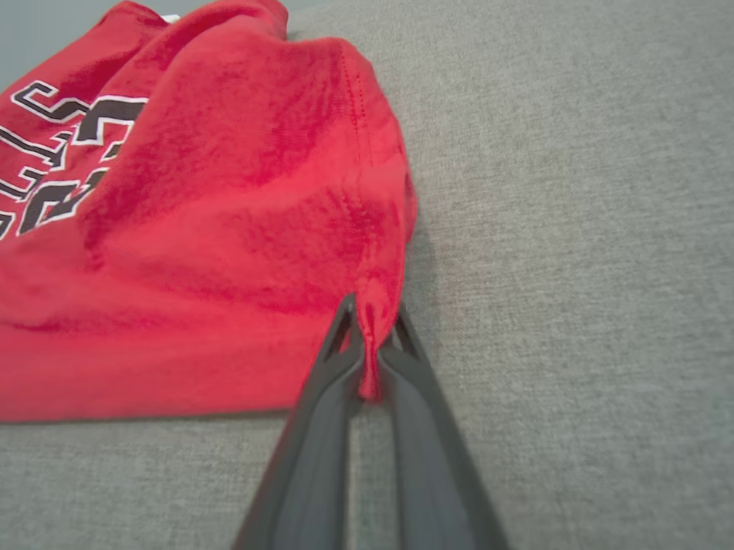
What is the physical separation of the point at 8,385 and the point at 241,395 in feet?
0.339

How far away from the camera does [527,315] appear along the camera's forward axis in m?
0.110

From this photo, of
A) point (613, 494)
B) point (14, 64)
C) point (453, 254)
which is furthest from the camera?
point (14, 64)

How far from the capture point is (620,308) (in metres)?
0.105

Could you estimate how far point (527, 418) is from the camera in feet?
0.321

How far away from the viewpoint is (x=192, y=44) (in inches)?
6.58

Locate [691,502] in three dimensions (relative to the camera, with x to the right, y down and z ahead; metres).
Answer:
(0.071, 0.050, 0.082)

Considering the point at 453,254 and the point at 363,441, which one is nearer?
the point at 363,441

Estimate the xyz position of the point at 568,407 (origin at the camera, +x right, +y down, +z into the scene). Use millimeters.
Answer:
(51, 33, 97)

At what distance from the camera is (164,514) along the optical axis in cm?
11.0

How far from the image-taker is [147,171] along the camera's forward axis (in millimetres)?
161

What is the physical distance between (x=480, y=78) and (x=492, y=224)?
8.5cm

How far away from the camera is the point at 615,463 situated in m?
0.089

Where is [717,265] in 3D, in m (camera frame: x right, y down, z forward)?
(0.096, -0.003, 0.104)

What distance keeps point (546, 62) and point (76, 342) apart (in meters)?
0.228

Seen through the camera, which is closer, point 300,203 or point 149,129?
point 300,203

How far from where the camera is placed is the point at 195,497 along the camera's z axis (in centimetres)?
10.9

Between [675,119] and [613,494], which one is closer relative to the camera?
[613,494]

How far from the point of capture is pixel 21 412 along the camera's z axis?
13.7 centimetres

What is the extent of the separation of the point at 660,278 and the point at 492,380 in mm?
55

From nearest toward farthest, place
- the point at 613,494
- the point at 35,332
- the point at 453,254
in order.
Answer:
the point at 613,494
the point at 453,254
the point at 35,332

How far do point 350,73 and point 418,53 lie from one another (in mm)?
59

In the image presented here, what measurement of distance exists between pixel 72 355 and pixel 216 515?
0.086 m
